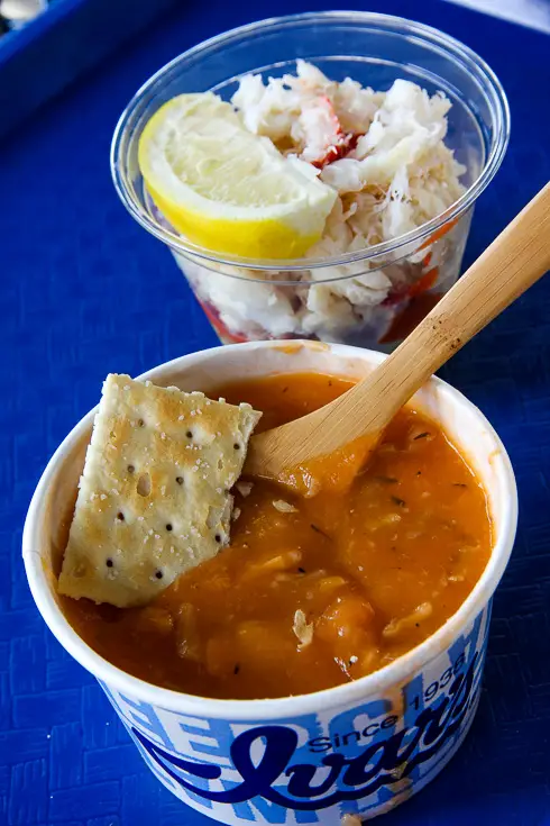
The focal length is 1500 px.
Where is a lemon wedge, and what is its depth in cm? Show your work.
Pixel: (230, 182)
Edge pixels: (147, 126), (315, 241)
Size in pixels = sqrt((315 - 147)^2 + (241 - 126)^2) = 204 px
Actual size: about 4.9 cm
Distance = focal length * actual size / size in pixels = 1500 * 4.9 / 204 = 36.0 cm
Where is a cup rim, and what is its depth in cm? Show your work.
Pixel: (292, 701)
Edge pixels: (36, 604), (507, 560)
Size in pixels = sqrt((507 - 36)^2 + (604 - 560)^2) = 473 px
Actual size: about 8.7 cm
Distance = focal length * actual size / size in pixels = 1500 * 8.7 / 473 = 27.6 cm
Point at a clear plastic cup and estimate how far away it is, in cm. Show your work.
Pixel: (330, 278)
Edge pixels: (232, 342), (418, 25)
Size in pixels = sqrt((418 - 232)^2 + (342 - 25)^2) = 368 px
Actual size: about 9.3 cm
Distance = focal length * actual size / size in pixels = 1500 * 9.3 / 368 = 37.9 cm
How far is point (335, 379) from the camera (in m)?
0.333
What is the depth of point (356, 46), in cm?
42.2
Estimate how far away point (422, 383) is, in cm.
31.4
